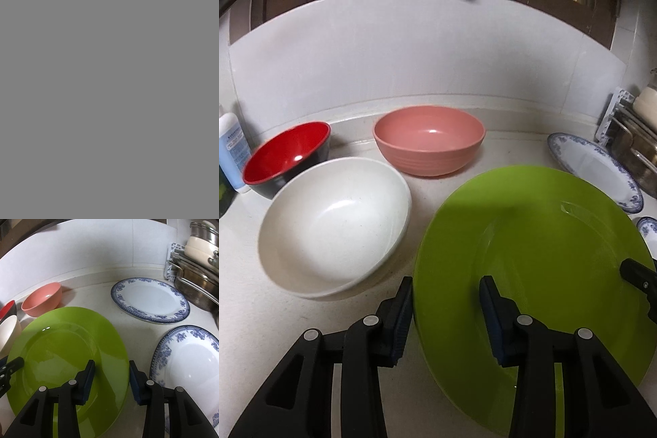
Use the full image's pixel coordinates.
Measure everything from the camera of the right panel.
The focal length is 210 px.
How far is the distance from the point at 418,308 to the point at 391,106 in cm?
27.8

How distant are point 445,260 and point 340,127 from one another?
26.1 cm

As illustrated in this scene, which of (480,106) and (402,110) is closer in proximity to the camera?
(402,110)

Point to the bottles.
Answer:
(227, 148)

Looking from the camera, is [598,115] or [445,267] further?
[598,115]

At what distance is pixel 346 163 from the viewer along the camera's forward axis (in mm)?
169

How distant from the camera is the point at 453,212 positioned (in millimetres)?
144

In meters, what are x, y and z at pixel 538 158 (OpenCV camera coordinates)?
(0.154, -0.096, 0.284)

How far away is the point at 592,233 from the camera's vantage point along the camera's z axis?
0.502 ft

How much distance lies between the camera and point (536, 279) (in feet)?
0.45

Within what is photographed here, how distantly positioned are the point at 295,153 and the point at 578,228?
0.34m

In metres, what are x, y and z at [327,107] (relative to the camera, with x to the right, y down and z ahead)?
(-0.163, -0.165, 0.242)

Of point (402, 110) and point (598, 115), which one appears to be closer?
point (402, 110)

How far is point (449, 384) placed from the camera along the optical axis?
0.07 metres

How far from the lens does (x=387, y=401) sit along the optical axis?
0.312 ft

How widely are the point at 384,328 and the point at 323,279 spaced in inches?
4.24

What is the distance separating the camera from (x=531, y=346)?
5.7 cm

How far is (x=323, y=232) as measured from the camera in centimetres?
17.6
